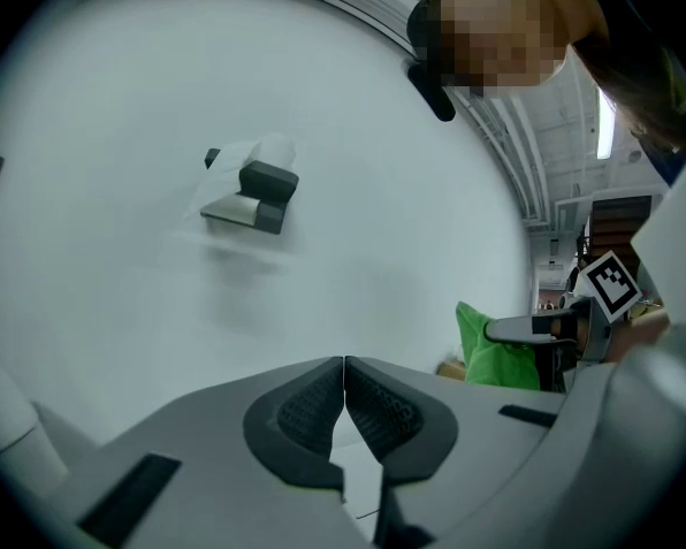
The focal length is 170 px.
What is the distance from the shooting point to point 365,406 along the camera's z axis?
0.280 ft

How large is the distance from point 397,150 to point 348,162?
0.26m

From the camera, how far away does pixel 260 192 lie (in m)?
0.30

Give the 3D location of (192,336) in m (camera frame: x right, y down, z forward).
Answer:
(-0.327, 0.136, 0.300)

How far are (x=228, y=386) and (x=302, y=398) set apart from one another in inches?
1.36

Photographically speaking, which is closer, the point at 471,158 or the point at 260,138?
the point at 260,138

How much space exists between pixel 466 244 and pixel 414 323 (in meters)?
0.53

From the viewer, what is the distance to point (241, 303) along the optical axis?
0.35 m

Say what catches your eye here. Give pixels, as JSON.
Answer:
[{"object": "cloth", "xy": [494, 350]}]

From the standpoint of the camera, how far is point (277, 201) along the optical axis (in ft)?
1.10

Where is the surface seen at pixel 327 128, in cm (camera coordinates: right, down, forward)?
(-4.8, -44.6, 43.7)

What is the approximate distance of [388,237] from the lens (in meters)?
0.53

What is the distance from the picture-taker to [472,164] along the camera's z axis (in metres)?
0.89

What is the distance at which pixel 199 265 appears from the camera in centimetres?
31.1

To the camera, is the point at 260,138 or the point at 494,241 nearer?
the point at 260,138

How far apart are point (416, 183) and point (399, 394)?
0.72m

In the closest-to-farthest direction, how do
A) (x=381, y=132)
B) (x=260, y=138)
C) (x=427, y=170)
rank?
(x=260, y=138)
(x=381, y=132)
(x=427, y=170)

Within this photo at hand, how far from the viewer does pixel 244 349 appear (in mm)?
350
